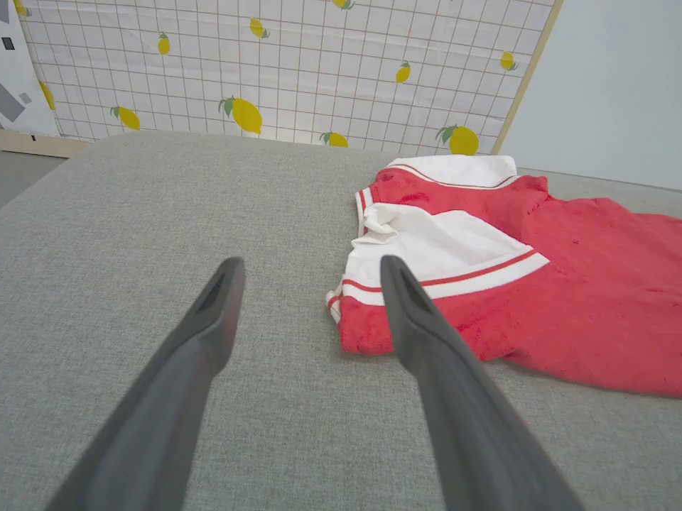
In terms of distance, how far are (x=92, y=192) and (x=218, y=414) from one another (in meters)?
0.27

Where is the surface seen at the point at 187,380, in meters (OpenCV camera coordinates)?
(-0.031, 0.025, 0.066)

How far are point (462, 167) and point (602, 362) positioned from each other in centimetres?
25.1

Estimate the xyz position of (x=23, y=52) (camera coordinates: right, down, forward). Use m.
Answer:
(-0.838, -0.539, 0.768)

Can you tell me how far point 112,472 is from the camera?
0.159ft

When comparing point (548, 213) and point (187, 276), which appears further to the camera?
point (548, 213)

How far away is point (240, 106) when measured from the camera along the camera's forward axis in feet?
2.91

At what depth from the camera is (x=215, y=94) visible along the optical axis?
0.86 m

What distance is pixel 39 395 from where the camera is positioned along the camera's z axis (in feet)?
0.55

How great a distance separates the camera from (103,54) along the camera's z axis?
0.79 meters

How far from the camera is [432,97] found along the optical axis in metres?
0.89

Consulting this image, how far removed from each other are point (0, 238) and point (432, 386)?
0.35 metres

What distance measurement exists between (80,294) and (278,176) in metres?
0.22

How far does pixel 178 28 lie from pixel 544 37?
85.5 centimetres

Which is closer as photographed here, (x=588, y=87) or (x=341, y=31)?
(x=341, y=31)

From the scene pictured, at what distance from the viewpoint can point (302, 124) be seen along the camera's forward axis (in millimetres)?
927

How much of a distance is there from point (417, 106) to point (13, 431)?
0.96 metres

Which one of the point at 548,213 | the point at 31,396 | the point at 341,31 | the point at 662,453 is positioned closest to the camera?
the point at 31,396

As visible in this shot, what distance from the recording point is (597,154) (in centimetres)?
119.7

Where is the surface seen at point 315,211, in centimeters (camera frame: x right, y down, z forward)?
(-2.5, -4.1, 32.0)

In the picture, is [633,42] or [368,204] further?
[633,42]

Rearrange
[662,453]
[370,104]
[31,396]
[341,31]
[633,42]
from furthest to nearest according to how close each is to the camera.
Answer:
[633,42] > [370,104] > [341,31] > [662,453] > [31,396]

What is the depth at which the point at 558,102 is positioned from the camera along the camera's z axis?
1084 millimetres
